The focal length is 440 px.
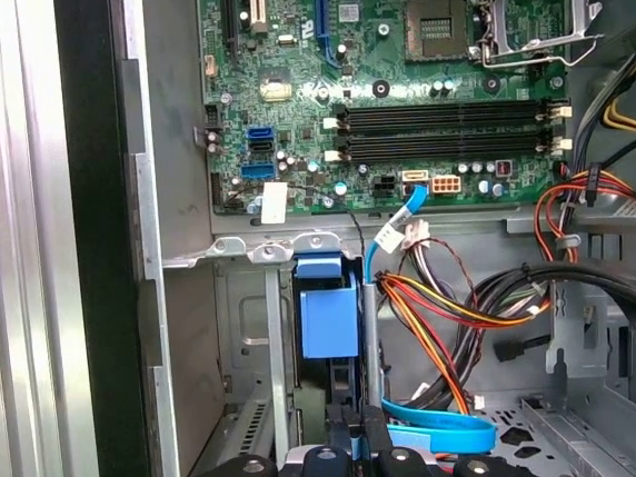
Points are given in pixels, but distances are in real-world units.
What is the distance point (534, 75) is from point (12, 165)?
37.6 cm

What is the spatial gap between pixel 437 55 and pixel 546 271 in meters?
0.159

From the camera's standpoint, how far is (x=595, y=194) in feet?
0.845

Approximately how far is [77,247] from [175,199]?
0.101 m

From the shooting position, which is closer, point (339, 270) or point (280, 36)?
point (339, 270)

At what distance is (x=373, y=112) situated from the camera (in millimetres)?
296

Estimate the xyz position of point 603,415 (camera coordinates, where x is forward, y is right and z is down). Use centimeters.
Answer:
(26.6, 18.0, 11.1)

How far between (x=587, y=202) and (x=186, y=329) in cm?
25.3

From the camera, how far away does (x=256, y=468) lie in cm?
10.0

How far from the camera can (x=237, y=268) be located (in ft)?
1.062

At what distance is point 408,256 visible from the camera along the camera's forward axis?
0.309 m

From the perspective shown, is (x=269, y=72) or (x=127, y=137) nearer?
(x=127, y=137)

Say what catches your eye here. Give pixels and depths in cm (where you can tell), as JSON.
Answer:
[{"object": "disk", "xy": [329, 321], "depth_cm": 16.7}, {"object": "blue flat cable", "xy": [440, 431]}]

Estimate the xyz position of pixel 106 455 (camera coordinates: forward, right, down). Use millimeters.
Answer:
(155, -76, 78)

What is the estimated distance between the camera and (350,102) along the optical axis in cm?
30.2

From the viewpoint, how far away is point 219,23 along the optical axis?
30.1 cm

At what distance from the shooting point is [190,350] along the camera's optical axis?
0.833 ft

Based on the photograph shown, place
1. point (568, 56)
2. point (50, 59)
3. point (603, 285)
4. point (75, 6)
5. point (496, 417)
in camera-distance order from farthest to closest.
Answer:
1. point (50, 59)
2. point (496, 417)
3. point (568, 56)
4. point (603, 285)
5. point (75, 6)
